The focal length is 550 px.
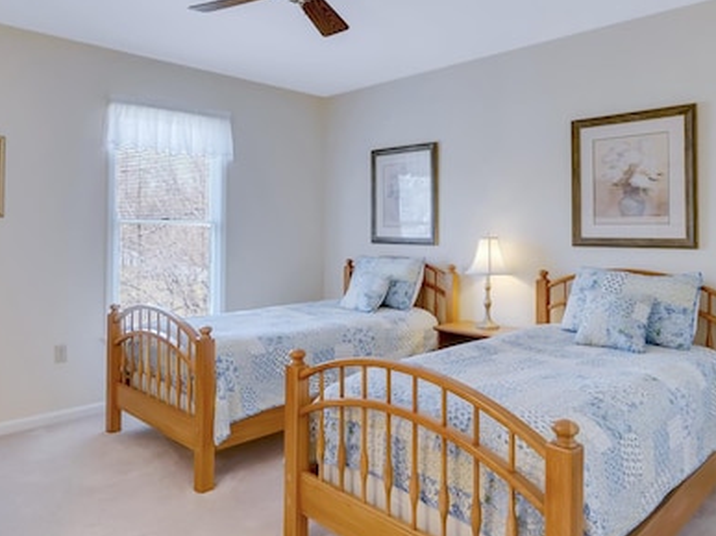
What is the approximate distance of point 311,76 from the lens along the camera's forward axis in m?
4.42

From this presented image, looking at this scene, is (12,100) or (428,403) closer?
(428,403)

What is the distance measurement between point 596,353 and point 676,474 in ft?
2.17

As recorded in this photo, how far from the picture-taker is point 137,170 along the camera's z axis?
3.90m

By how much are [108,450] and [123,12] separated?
2526mm

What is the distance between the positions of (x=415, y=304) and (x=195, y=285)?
5.66 feet

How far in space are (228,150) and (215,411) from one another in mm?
2310

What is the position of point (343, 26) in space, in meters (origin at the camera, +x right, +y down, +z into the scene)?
(-0.08, -1.18, 2.64)

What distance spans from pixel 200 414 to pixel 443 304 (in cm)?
215

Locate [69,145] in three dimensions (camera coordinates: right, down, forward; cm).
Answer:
(-192, -82, 355)

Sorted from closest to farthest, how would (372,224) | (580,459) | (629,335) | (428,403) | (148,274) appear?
(580,459) < (428,403) < (629,335) < (148,274) < (372,224)

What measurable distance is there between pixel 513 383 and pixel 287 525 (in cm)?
105

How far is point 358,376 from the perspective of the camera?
88.9 inches

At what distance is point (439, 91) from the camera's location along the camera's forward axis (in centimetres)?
424

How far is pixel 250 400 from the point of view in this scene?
2.90m

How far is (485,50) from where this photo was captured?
3.82 metres

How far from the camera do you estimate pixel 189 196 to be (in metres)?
4.22

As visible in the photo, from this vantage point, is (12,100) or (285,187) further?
(285,187)

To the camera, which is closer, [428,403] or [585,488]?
[585,488]

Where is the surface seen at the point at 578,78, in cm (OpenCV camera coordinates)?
(139, -121, 352)

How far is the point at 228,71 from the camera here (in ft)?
13.9

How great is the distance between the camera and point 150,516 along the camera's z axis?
2.49 metres

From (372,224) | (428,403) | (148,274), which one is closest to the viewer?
(428,403)
